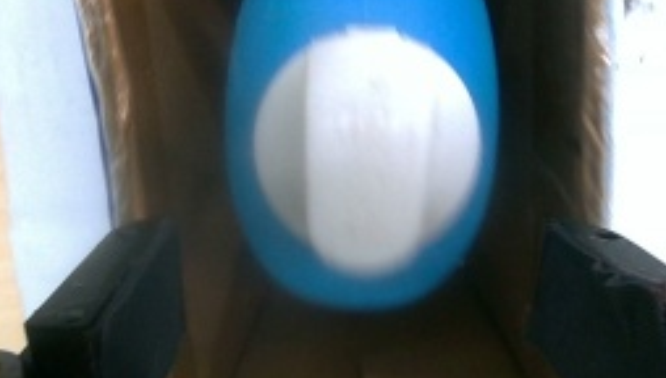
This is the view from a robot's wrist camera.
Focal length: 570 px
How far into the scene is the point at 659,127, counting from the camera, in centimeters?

Maybe 27.4 centimeters.

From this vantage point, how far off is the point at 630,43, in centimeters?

26.9 centimeters.

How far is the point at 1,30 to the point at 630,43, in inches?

Roughly 12.1 inches.

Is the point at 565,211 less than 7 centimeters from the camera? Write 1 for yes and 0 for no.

0

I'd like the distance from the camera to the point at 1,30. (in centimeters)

The depth is 28.6 centimeters.

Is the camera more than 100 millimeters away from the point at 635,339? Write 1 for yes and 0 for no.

0

